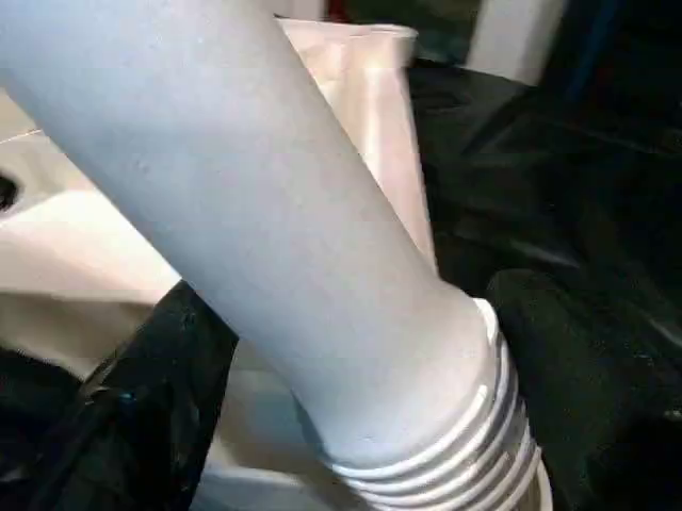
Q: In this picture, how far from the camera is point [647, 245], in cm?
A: 25.6 centimeters.
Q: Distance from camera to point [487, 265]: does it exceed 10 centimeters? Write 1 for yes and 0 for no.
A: 1
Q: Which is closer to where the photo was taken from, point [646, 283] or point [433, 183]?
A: Point [646, 283].
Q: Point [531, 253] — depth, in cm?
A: 23.8 centimeters.
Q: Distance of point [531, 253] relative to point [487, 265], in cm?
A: 3.2 centimeters.
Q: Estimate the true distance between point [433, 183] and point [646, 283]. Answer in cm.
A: 13.9 centimeters.
